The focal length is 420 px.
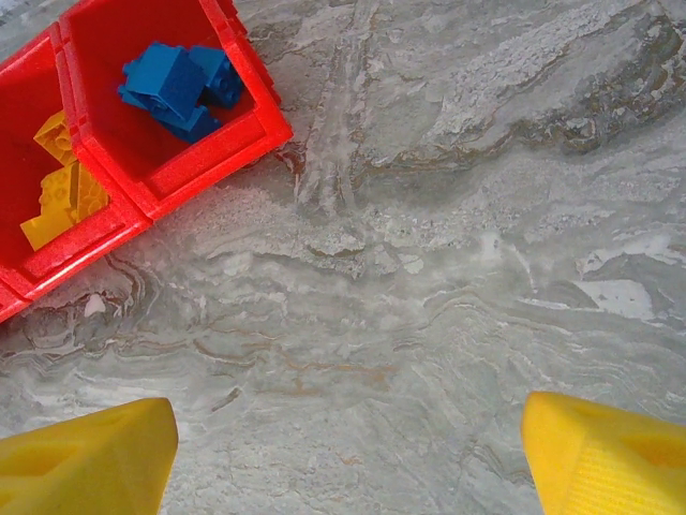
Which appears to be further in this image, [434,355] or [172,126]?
[172,126]

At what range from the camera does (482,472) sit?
213 millimetres

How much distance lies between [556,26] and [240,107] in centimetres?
23.4

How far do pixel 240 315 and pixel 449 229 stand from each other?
0.15 m

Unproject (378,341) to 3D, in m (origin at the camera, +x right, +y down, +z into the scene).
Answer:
(0.021, 0.050, 0.250)

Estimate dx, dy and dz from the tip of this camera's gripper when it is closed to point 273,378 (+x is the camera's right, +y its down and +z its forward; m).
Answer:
(-0.046, 0.041, 0.172)

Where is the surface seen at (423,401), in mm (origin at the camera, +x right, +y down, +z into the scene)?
(44, 80, 232)

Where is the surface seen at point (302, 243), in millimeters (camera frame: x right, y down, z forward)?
(-29, -10, 287)

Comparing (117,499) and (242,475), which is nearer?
(117,499)

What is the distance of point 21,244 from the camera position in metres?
0.33

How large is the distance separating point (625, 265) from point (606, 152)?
0.07m

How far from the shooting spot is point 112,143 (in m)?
0.28

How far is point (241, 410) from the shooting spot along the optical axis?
26.7 centimetres

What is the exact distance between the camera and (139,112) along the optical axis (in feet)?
1.10

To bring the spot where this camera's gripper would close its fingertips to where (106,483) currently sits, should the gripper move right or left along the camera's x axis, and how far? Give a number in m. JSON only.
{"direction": "left", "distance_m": 0.041}

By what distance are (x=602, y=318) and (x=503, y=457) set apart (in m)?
0.09

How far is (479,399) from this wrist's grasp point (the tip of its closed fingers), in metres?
0.15

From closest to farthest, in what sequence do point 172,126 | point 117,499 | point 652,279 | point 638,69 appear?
point 117,499 < point 652,279 < point 638,69 < point 172,126

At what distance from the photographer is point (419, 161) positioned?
275 millimetres

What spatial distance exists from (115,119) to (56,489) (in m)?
0.30

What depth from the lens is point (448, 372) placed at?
232 millimetres

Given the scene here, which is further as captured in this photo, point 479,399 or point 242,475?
point 242,475

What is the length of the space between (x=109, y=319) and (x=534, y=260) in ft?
1.01

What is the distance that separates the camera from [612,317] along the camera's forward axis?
0.21m

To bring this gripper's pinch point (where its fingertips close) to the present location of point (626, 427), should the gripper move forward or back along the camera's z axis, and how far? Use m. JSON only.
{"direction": "back", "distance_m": 0.021}

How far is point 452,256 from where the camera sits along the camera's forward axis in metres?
0.25

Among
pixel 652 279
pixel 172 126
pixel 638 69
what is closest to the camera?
pixel 652 279
